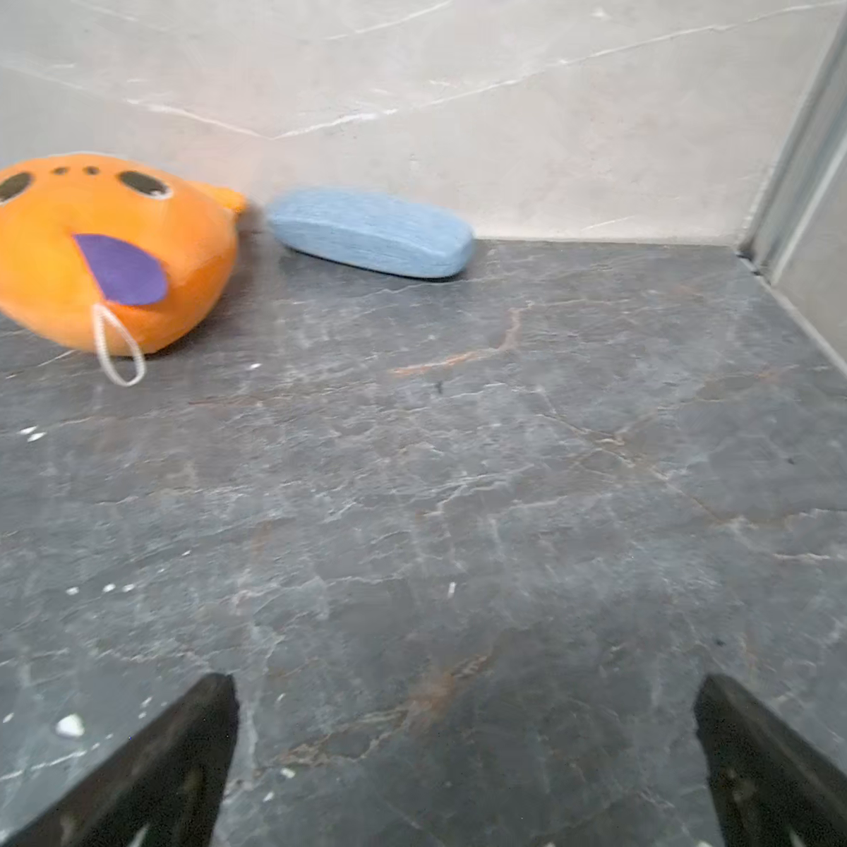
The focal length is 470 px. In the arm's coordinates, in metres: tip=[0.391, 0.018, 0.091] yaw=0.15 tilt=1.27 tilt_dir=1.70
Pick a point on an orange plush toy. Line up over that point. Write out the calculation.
Orange plush toy: at (92, 242)
Where the gripper would land: (462, 789)
Gap right in the picture ≈ -0.170 m
Gap up in the picture ≈ 0.167 m
Picture right, in the arm's axes = (cos(yaw), sin(yaw)) = (cos(0.15), sin(0.15)) = (0.989, 0.149)
Picture up, in the arm's axes = (-sin(yaw), cos(yaw)) = (-0.149, 0.989)
Move = gap right · picture right + gap up · picture up = -0.170 · (0.989, 0.149) + 0.167 · (-0.149, 0.989) = (-0.193, 0.140) m
Goal = tip + move = (0.391, 0.018) + (-0.193, 0.140) = (0.198, 0.158) m
Length of the move = √((-0.193)² + 0.140²) = 0.238 m
Lined up before the move (within 0.02 m)? 0.238 ≥ 0.02, so no
